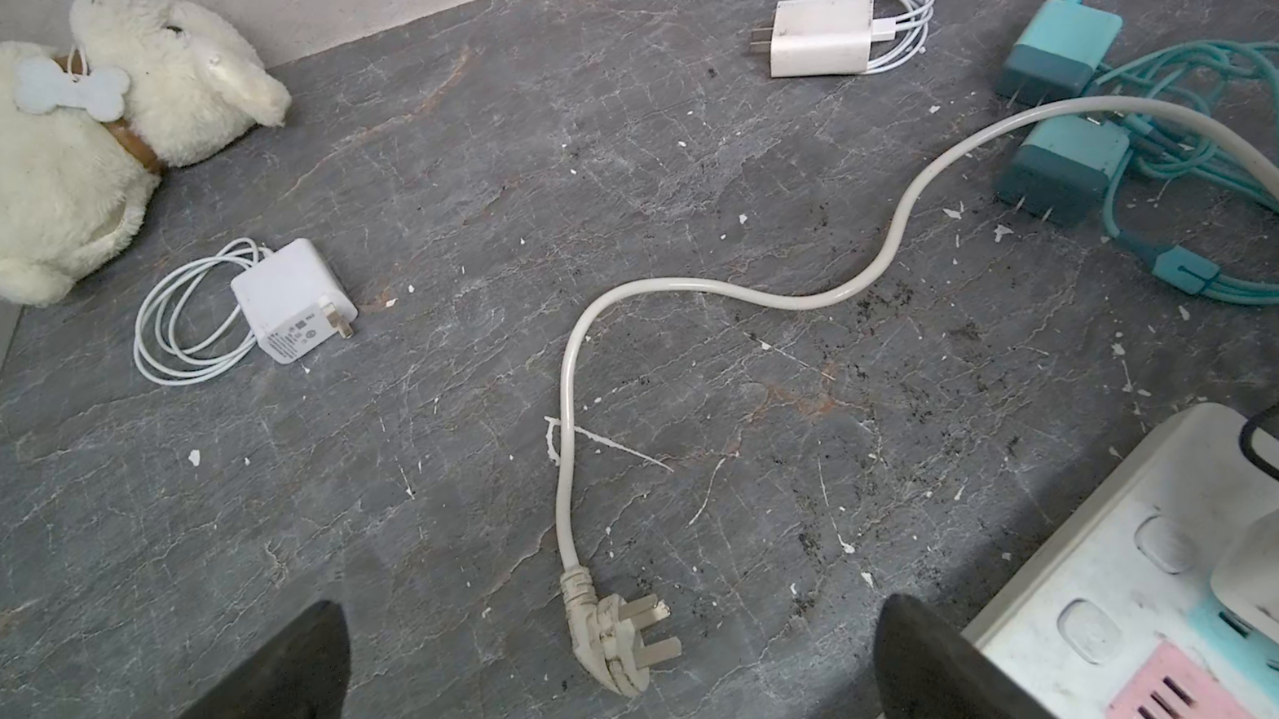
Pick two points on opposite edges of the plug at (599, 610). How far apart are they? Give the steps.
True span ≈ 4.9 cm
Edges: (563, 573), (653, 665)
Span in pixels = √((653 - 563)² + (665 - 573)²) = 129 px
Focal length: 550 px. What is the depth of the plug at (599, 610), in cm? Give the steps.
Distance = focal length × true span / span in pixels = 550 × 4.9 / 129 = 20.9 cm
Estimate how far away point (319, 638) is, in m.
0.090
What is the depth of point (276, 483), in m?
0.289
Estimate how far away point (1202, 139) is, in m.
0.273
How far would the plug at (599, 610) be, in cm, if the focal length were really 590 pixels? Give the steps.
Distance = focal length × true span / span in pixels = 590 × 4.9 / 129 = 22.4 cm
